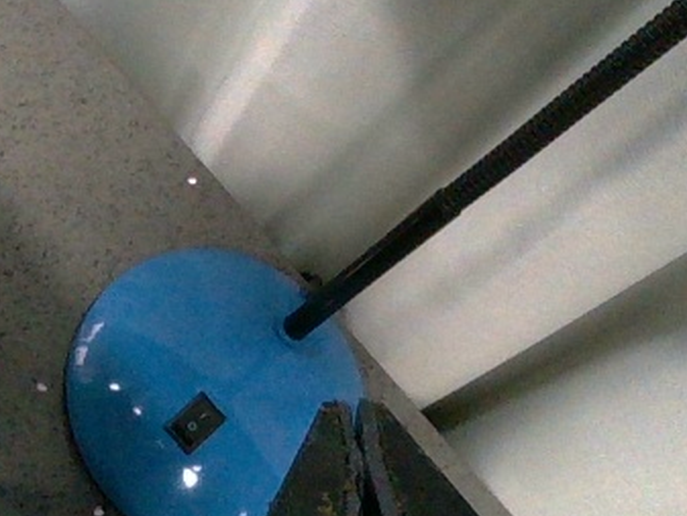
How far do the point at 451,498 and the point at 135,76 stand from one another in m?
0.42

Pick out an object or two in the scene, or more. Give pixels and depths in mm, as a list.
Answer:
- black gooseneck (510, 166): 271 mm

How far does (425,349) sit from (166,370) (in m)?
0.13

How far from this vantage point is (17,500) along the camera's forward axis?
297 mm

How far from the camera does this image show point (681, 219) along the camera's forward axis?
0.29 m

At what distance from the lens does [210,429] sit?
0.32 m

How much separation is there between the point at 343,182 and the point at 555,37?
132 millimetres

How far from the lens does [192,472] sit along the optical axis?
0.32 m

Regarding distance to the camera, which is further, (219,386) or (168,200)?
(168,200)

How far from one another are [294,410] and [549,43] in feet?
0.62

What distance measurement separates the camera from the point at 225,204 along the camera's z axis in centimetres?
42.2

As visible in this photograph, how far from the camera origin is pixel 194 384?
0.33 m

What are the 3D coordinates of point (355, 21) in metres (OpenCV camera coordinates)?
(0.005, -0.099, 0.339)

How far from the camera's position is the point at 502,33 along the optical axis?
1.150ft

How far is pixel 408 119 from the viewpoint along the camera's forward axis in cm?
39.3

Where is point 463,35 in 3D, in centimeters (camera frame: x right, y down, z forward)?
(5.1, -9.6, 35.3)

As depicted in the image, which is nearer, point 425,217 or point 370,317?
point 425,217

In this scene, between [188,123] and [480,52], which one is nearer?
[480,52]
